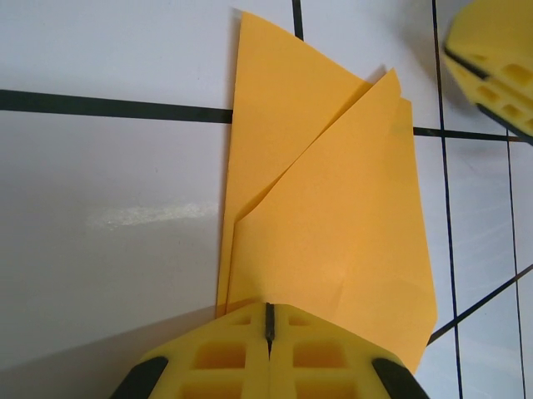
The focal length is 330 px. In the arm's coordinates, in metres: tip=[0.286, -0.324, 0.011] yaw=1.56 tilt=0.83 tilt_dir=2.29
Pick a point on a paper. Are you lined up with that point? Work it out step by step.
Paper: at (325, 236)
Where the gripper would land if lowered straight down: (260, 317)
Error right in the picture ≈ 0.027 m
Error up in the picture ≈ 0.022 m
Picture right, in the arm's axes = (cos(yaw), sin(yaw)) = (cos(1.56), sin(1.56)) = (0.011, 1.000)
Picture up, in the arm's axes = (-sin(yaw), cos(yaw)) = (-1.000, 0.011)
Move = error right × picture right + error up × picture up = 0.027 × (0.011, 1.000) + 0.022 × (-1.000, 0.011) = (-0.022, 0.027) m
New position = tip + move = (0.286, -0.324) + (-0.022, 0.027) = (0.264, -0.297) m
Distance to move = √((-0.022)² + 0.027²) = 0.035 m
Lined up (within 0.02 m)? 0.035 ≥ 0.02, so no
